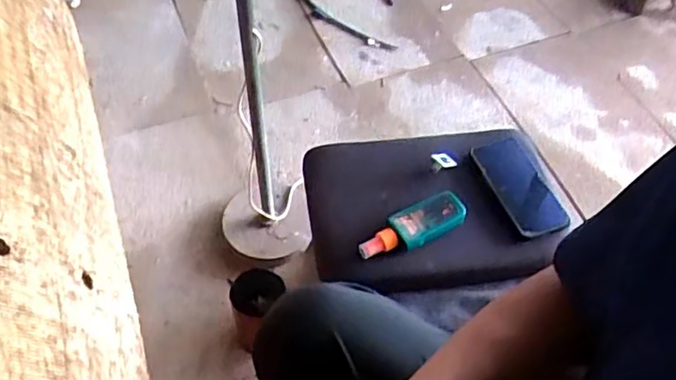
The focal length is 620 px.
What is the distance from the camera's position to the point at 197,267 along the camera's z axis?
109.2cm

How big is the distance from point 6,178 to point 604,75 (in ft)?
4.27

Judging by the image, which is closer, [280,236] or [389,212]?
[389,212]

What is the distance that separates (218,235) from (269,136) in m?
0.26

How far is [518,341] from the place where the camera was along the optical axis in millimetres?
442

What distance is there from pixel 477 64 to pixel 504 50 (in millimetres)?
97

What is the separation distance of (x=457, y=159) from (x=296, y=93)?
0.62 meters

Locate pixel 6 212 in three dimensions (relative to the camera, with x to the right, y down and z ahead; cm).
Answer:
(-25.1, 1.7, 46.8)

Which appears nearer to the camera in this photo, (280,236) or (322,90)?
(280,236)

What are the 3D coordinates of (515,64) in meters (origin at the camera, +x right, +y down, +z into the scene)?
(0.419, -0.296, 1.457)

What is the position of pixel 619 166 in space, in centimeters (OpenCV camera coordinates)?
(58.1, -4.9, 127.4)

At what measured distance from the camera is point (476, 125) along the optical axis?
52.92 inches

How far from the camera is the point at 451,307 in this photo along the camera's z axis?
2.622ft

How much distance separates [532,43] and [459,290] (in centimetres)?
91.7

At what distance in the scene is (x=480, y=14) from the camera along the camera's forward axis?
1562mm

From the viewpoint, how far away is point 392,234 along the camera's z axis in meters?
0.80

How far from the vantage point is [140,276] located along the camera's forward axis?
42.14 inches

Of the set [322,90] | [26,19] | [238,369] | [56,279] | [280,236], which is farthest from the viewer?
[322,90]

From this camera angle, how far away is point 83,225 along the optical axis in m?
0.55

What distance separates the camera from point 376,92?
1386mm

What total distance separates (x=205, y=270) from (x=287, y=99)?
468mm

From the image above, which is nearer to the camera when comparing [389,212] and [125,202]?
[389,212]

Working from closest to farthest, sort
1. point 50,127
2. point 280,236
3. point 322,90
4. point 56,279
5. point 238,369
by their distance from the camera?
point 56,279
point 50,127
point 238,369
point 280,236
point 322,90
